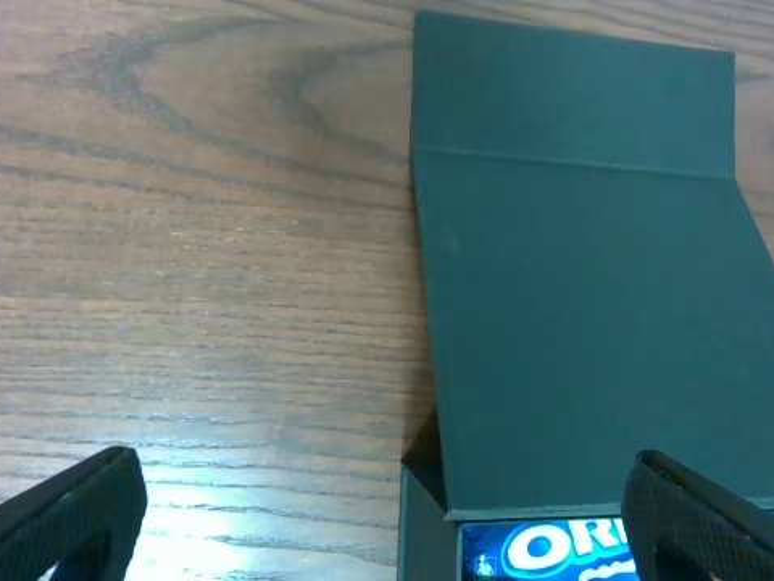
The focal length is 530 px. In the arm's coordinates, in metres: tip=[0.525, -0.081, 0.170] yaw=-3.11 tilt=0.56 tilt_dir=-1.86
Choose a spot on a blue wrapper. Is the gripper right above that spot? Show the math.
Blue wrapper: pixel (545, 549)
Going straight down, the gripper lands at: (310, 381)
Gap right in the picture ≈ 0.109 m
Gap up in the picture ≈ -0.074 m
Picture right, in the arm's axes = (cos(yaw), sin(yaw)) = (cos(-3.11), sin(-3.11)) = (-1.000, -0.032)
Picture up, in the arm's axes = (-sin(yaw), cos(yaw)) = (0.032, -1.000)
Move = gap right × picture right + gap up × picture up = 0.109 × (-1.000, -0.032) + (-0.074) × (0.032, -1.000) = (-0.111, 0.071) m
Goal = tip + move = (0.525, -0.081) + (-0.111, 0.071) = (0.414, -0.010) m
Distance to move = √((-0.111)² + 0.071²) = 0.132 m
Lined up (within 0.02 m)? 0.132 ≥ 0.02, so no
